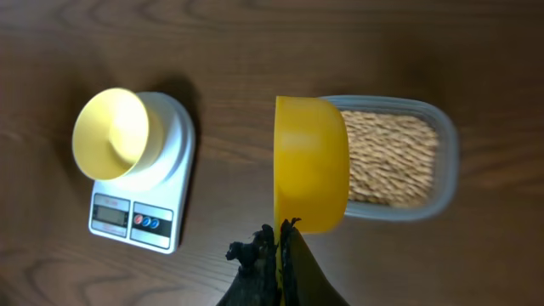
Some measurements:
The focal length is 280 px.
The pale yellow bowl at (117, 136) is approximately 12.0 centimetres in width.
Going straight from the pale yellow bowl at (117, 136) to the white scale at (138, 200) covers 9.6 centimetres.
